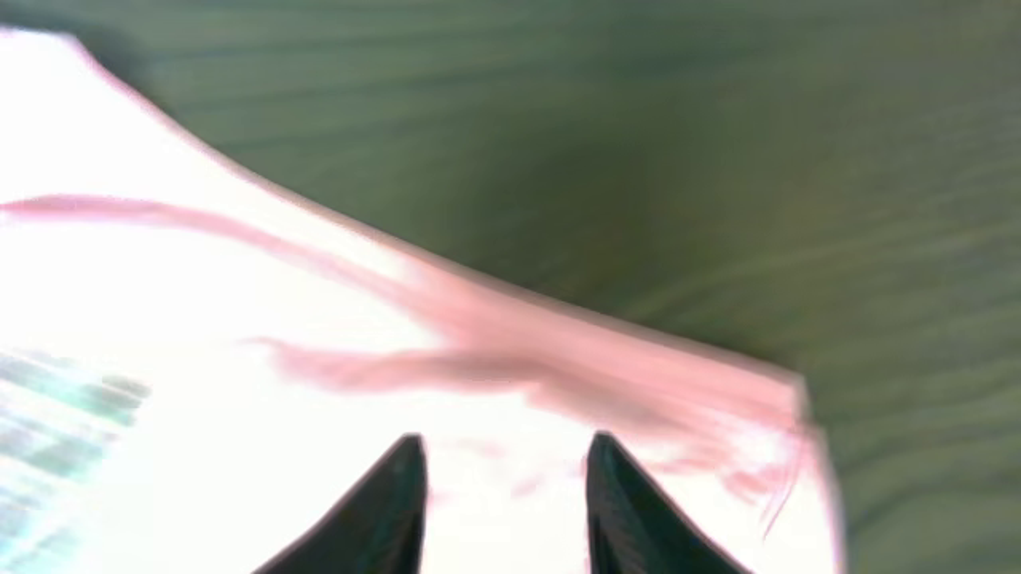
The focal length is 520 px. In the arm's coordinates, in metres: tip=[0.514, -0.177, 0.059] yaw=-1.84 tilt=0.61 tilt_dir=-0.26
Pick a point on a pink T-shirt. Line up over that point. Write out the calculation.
Pink T-shirt: at (295, 340)
Spot straight below the gripper: (507, 438)
Gap right in the image ≈ -0.065 m
Gap up in the image ≈ 0.030 m
Image right, in the arm's axes = (cos(yaw), sin(yaw)) = (cos(-1.84), sin(-1.84)) = (-0.266, -0.964)
Image up, in the arm's axes = (-sin(yaw), cos(yaw)) = (0.964, -0.266)
Move = gap right × image right + gap up × image up = -0.065 × (-0.266, -0.964) + 0.030 × (0.964, -0.266) = (0.046, 0.055) m
Target = tip + move = (0.514, -0.177) + (0.046, 0.055) = (0.560, -0.122) m
Distance to move = √(0.046² + 0.055²) = 0.072 m
Lined up before the move (within 0.02 m)? 0.072 ≥ 0.02, so no
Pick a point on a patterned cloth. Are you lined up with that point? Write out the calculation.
Patterned cloth: at (69, 405)
Spot straight below the gripper: (507, 438)
Gap right in the image ≈ -0.139 m
Gap up in the image ≈ 0.009 m
Image right, in the arm's axes = (cos(yaw), sin(yaw)) = (cos(-1.84), sin(-1.84)) = (-0.266, -0.964)
Image up, in the arm's axes = (-sin(yaw), cos(yaw)) = (0.964, -0.266)
Move = gap right × image right + gap up × image up = -0.139 × (-0.266, -0.964) + 0.009 × (0.964, -0.266) = (0.046, 0.132) m
Target = tip + move = (0.514, -0.177) + (0.046, 0.132) = (0.560, -0.045) m
Distance to move = √(0.046² + 0.132²) = 0.140 m
Lined up (within 0.02 m)? 0.140 ≥ 0.02, so no
